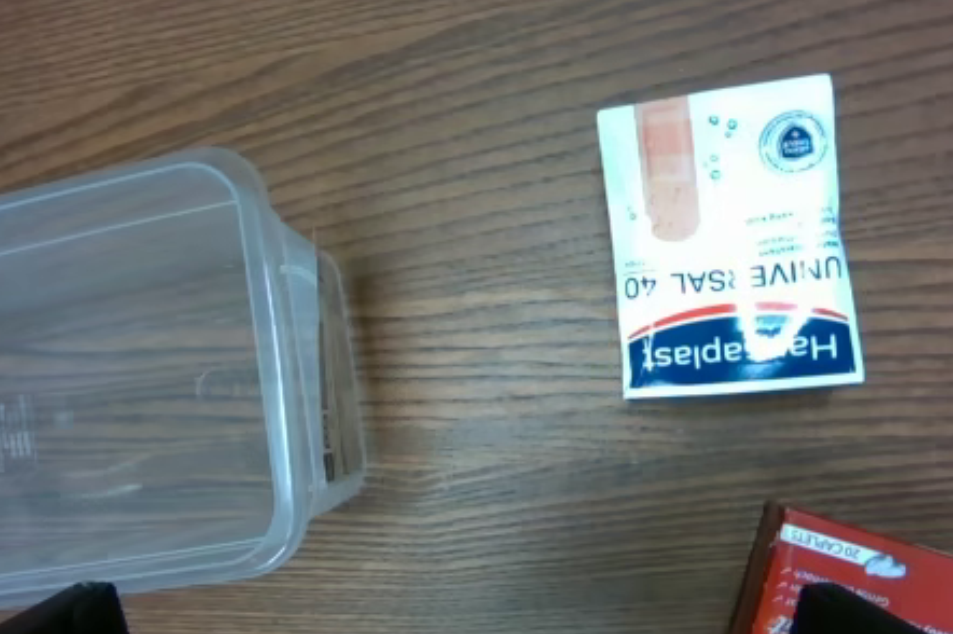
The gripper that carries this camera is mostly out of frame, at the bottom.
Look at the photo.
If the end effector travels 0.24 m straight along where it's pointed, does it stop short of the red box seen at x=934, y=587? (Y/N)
N
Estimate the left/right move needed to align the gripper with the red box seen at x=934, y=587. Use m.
Just about 0.158 m to the right.
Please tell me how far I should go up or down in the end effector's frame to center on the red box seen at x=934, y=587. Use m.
You'd move 0.088 m down.
